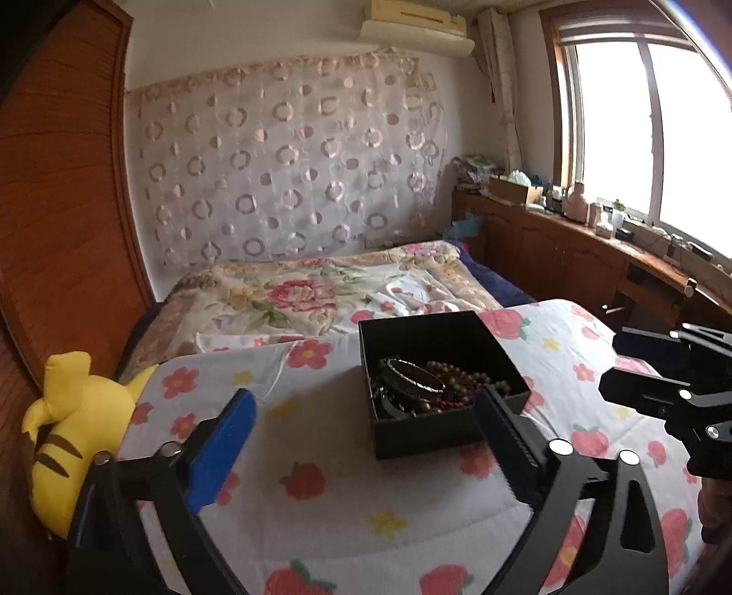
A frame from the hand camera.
From the viewpoint of this photo, the point at [445, 142] is 1.8 metres away.
The camera is separated from the point at [427, 466] by 0.2 metres.
In the real scene, the point at [360, 452] and the point at [473, 250] are separated by 1.9 metres, point to point.
When the point at [360, 452] and the point at [164, 235] are compared by camera distance, the farther is the point at [164, 235].
Measured from the camera, the point at [163, 193] is 1.5 metres away.
Measured from the camera, the point at [473, 250] is 1.8 metres away.
The Euclidean distance from the point at [427, 466] to the point at [445, 142] measures 2.3 metres.
